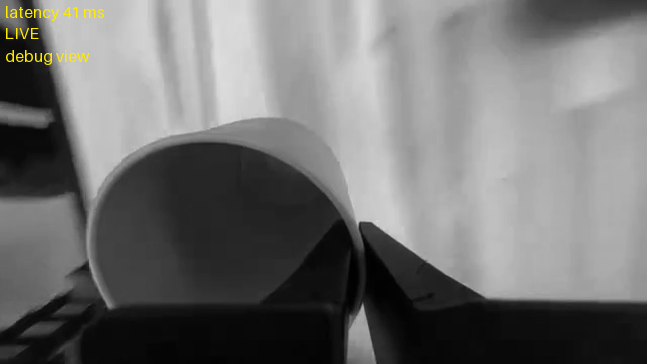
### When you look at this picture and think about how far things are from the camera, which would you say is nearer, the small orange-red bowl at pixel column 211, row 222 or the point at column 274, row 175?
the small orange-red bowl at pixel column 211, row 222

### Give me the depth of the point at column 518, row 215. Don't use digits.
twenty-six centimetres

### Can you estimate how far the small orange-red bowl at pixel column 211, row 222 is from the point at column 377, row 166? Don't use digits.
sixteen centimetres

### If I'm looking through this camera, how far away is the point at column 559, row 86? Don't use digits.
twenty-three centimetres

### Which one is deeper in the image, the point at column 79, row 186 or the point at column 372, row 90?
the point at column 79, row 186

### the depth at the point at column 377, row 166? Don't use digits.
twenty-six centimetres

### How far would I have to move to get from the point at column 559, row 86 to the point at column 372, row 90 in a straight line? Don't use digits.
thirteen centimetres

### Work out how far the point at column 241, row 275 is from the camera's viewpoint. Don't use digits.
thirteen centimetres

